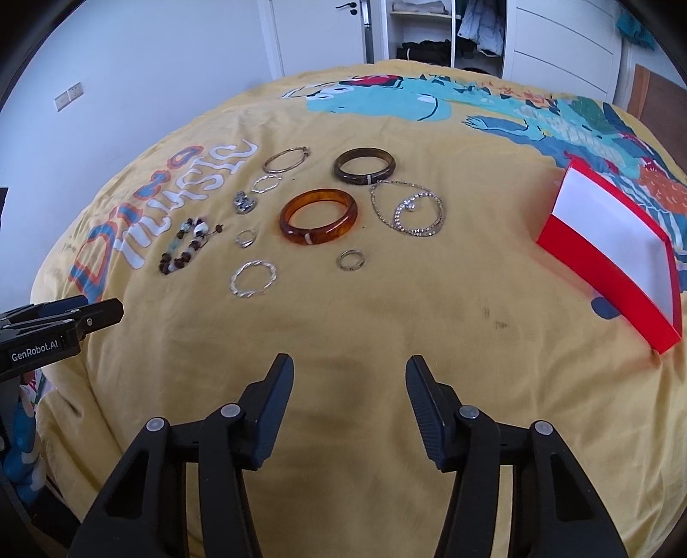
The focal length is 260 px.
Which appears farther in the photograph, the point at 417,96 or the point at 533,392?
the point at 417,96

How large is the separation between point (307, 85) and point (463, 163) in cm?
68.6

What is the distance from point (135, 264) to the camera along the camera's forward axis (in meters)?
0.228

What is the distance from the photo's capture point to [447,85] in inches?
21.67

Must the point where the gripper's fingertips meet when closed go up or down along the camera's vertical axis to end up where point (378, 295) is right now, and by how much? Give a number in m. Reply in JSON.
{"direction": "up", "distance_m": 0.034}

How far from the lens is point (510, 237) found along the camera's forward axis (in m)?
0.213

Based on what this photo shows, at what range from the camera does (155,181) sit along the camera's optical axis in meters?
0.354

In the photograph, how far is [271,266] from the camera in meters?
0.215

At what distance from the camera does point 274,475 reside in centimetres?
12.1

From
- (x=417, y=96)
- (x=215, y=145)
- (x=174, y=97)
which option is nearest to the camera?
(x=215, y=145)

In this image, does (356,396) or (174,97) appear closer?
(356,396)

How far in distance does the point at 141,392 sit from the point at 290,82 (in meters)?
1.023

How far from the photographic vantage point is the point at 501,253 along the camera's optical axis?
0.203 metres

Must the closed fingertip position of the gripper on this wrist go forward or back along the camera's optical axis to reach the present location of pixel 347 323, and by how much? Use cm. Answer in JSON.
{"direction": "forward", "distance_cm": 5.0}

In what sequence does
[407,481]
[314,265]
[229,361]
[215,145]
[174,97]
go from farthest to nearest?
[174,97] > [215,145] > [314,265] > [229,361] > [407,481]

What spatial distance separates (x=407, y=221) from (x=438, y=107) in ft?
1.293

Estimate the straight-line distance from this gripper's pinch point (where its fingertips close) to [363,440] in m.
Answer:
0.048

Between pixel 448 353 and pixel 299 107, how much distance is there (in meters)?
0.572

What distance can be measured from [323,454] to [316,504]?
32 millimetres

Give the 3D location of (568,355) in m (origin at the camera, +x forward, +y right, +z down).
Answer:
(0.144, 0.164, 0.047)

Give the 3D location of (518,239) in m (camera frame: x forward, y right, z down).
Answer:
(0.212, 0.161, -0.051)

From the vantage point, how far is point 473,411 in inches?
2.88

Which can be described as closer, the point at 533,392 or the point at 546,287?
the point at 533,392

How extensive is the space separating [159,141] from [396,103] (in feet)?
2.353

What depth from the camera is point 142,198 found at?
318 mm

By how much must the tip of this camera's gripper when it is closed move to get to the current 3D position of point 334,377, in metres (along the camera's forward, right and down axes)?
(0.029, -0.010, 0.016)

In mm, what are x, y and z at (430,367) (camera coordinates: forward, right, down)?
(157, 51, 47)
